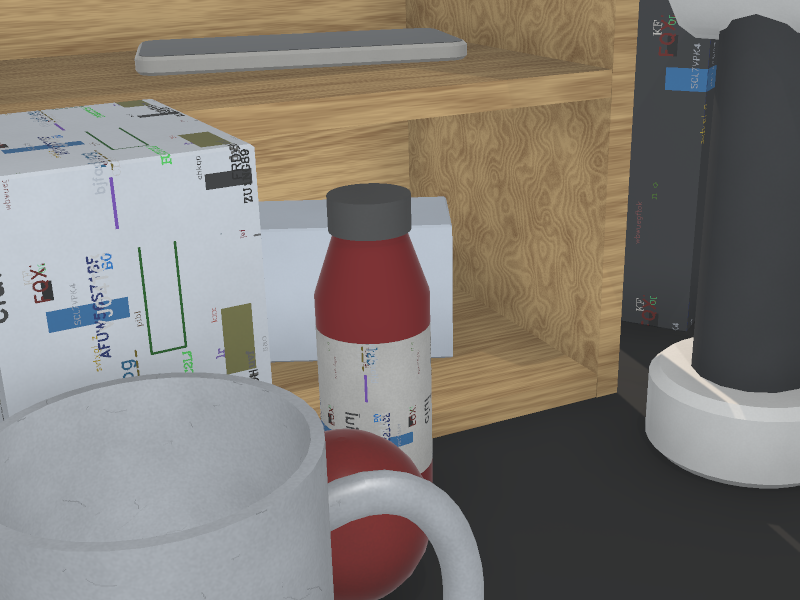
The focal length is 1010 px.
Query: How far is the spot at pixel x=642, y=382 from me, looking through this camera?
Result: 48.7 cm
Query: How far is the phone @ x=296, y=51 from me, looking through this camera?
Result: 44.3 cm
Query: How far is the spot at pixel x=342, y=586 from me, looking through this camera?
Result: 30.9 cm
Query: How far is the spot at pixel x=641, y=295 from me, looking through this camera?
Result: 54.9 cm
